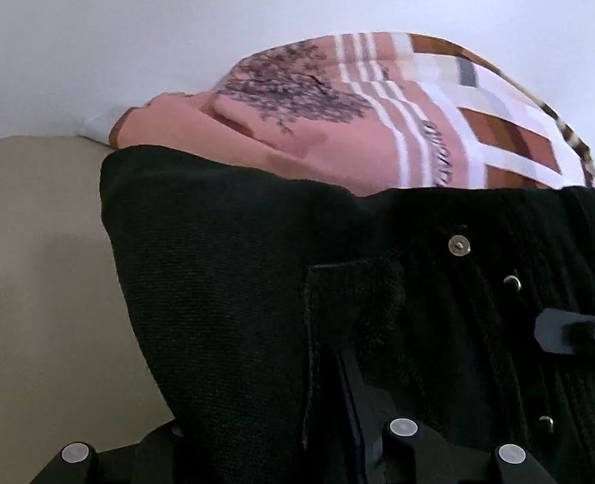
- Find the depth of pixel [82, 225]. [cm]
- Around 27.3 centimeters.
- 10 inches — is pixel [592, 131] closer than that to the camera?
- Nope.
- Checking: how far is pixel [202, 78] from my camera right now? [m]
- Around 0.444 meters.
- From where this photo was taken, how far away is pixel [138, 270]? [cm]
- Around 9.6 centimeters.
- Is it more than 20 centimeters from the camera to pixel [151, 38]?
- Yep.
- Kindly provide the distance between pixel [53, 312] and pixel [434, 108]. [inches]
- Around 15.6 inches.
